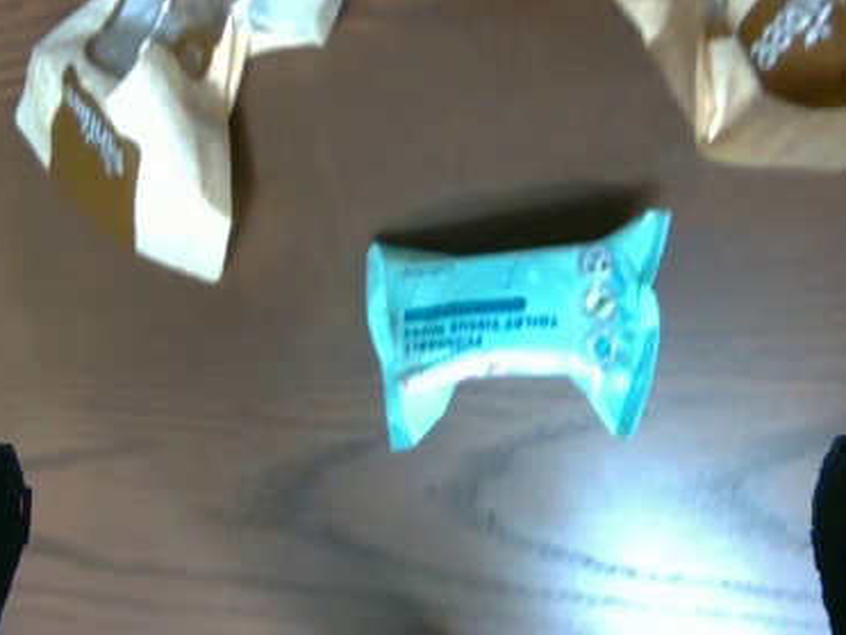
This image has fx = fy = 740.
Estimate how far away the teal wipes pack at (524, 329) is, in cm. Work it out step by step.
Physical size ~ 11.4 cm
Edge pixels: (374, 340), (658, 320)
Apparent size = sqrt((658 - 374)**2 + (340 - 320)**2) = 285 px
Depth = focal length * physical size / apparent size = 740 * 11.4 / 285 = 29.6 cm
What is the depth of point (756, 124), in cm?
24.9
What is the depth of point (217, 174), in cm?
32.3
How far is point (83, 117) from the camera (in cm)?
33.3
